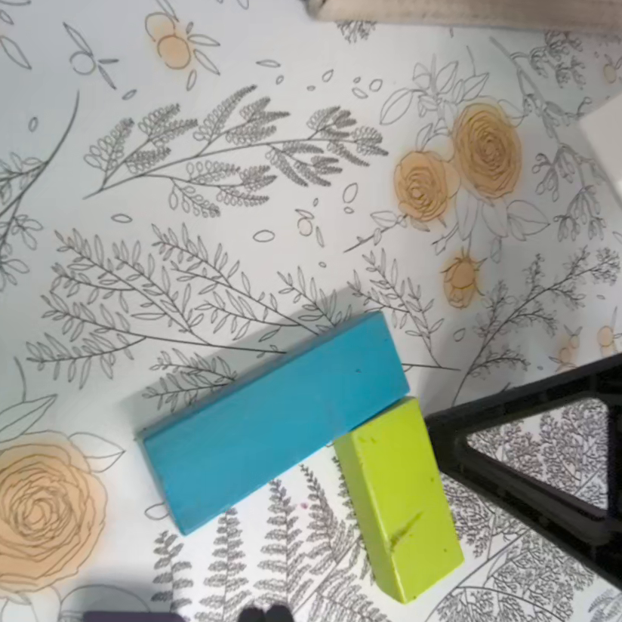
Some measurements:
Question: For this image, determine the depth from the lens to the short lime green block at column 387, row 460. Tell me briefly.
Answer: About 6.7 in.

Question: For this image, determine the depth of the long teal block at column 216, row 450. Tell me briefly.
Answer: About 5.9 in.

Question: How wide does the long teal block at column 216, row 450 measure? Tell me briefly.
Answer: Close to 1.2 in.

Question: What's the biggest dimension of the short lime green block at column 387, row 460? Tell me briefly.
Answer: Best guess, 2.3 in.

